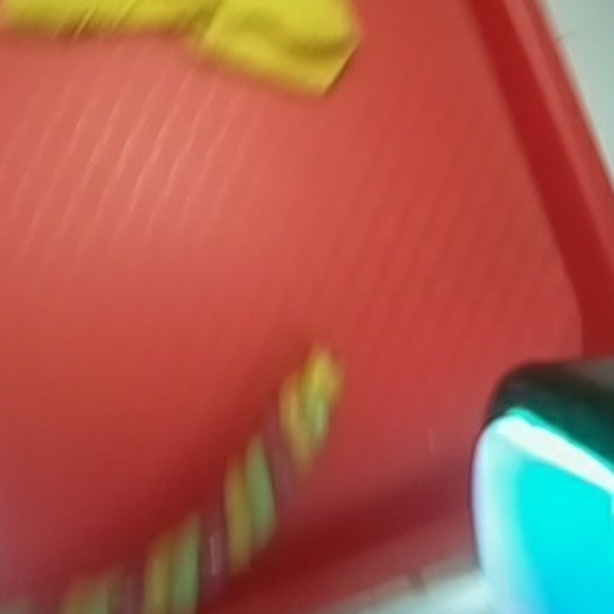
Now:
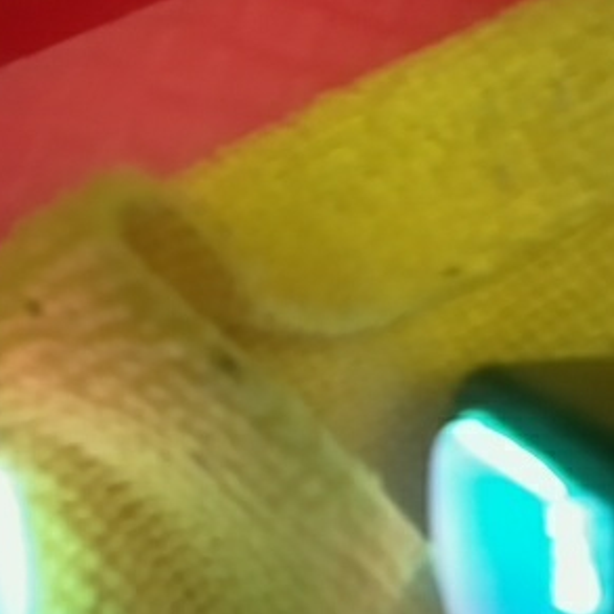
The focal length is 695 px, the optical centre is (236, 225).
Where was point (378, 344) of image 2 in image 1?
out of view
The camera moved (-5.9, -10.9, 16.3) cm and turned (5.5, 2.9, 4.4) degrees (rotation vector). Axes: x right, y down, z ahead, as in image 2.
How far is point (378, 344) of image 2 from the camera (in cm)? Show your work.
Match in image 1: out of view, so can't triangulate
Depth by eye ≈ 6.7 cm
